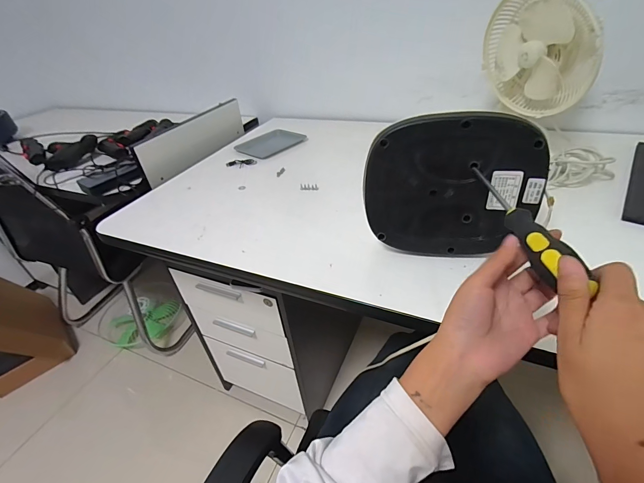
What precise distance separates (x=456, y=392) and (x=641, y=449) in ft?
0.34

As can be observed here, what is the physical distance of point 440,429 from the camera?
0.26 m

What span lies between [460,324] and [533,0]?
585mm

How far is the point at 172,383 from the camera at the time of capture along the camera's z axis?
1269 millimetres

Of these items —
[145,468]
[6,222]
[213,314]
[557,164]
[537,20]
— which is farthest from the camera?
[145,468]

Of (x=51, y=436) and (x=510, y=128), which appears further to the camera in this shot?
(x=51, y=436)

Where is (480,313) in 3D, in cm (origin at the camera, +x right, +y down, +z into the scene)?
(12.7, 5.8, 26.4)

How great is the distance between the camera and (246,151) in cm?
85.9

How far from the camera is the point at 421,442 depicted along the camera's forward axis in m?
0.26

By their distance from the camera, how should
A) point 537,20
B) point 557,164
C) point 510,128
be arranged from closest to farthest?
point 510,128
point 537,20
point 557,164

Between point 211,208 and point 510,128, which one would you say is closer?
point 510,128

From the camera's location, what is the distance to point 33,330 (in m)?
1.13

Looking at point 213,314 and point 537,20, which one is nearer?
point 537,20

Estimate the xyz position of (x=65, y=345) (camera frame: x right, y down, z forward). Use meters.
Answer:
(-0.934, 0.377, 1.199)

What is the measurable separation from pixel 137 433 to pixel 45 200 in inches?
35.24

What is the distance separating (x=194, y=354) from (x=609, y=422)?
1.33m

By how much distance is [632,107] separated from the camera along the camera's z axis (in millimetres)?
723

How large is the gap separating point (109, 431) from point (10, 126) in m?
1.12

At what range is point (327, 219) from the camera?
1.957 feet

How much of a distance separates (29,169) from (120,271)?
42.6 cm

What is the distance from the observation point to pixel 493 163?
0.40 m

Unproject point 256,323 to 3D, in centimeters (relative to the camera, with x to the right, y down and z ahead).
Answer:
(-15.4, 19.4, 77.8)

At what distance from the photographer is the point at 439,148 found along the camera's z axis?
40.7 cm
